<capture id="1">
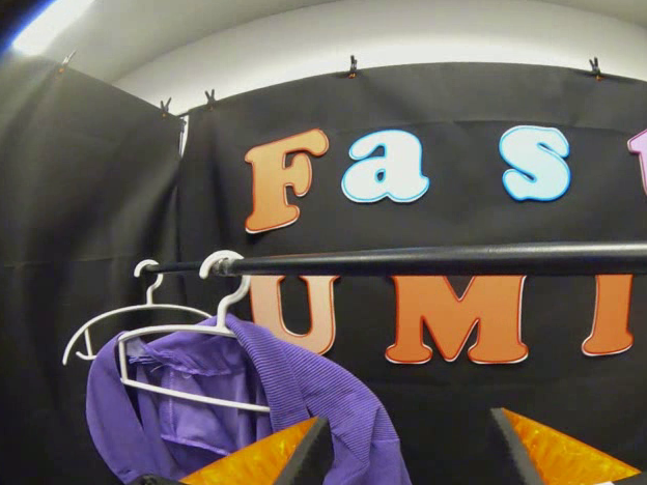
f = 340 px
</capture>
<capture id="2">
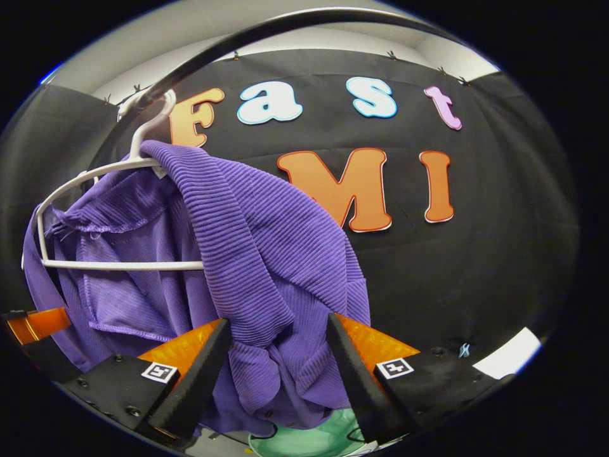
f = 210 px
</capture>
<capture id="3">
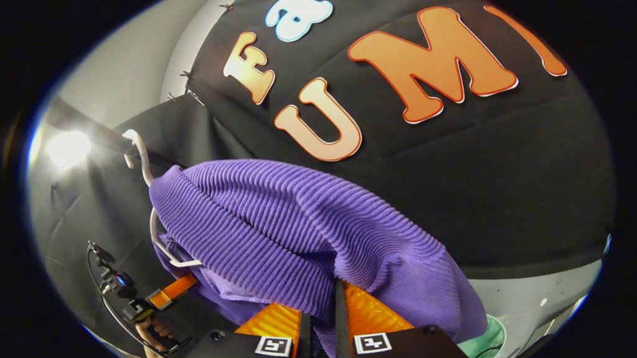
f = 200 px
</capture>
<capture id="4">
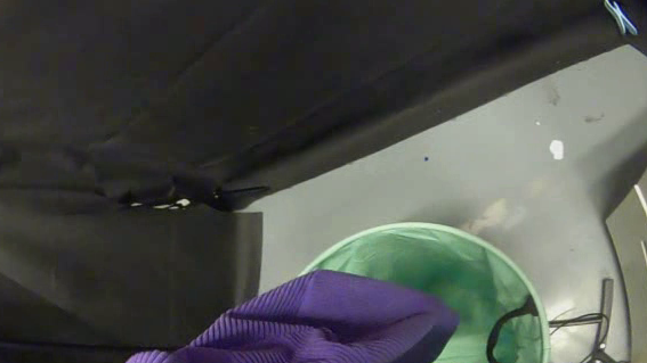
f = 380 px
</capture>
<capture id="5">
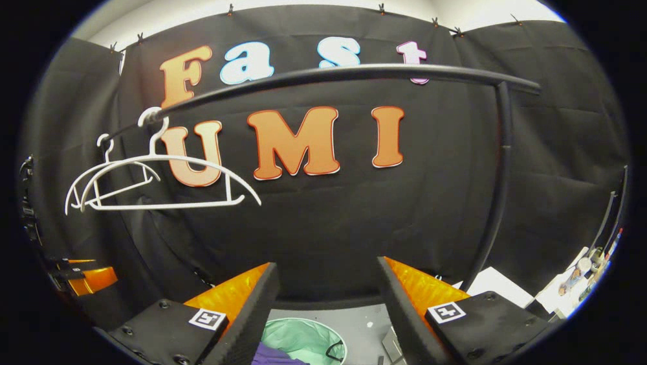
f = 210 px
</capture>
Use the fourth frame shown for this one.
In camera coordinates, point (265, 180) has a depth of 126.1 centimetres.
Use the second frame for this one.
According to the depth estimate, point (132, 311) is 13.0 centimetres from the camera.
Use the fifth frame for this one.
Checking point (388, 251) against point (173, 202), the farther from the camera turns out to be point (388, 251).
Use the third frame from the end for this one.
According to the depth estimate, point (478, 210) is 54.0 centimetres from the camera.
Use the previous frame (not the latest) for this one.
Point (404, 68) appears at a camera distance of 79.1 centimetres.
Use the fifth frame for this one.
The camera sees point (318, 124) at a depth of 85.1 centimetres.
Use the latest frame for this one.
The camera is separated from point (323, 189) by 94.0 centimetres.
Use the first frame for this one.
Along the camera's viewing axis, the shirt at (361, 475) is 29.5 centimetres out.
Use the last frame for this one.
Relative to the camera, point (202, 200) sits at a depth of 89.1 centimetres.
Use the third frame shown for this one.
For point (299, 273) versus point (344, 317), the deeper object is point (299, 273).
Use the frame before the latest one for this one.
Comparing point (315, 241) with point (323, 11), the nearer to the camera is point (323, 11).
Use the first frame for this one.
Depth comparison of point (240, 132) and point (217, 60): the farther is point (217, 60).
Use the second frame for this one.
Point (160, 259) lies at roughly 14.2 centimetres from the camera.
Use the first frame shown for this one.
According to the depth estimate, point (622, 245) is 10.9 centimetres from the camera.
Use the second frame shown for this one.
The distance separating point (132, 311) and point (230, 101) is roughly 84.4 centimetres.
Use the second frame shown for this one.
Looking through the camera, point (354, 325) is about 12.5 centimetres away.
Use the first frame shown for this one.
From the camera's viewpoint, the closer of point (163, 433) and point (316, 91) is point (163, 433).
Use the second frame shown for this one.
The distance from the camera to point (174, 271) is 14.7 centimetres.
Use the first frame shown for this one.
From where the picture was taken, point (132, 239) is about 100.8 centimetres away.
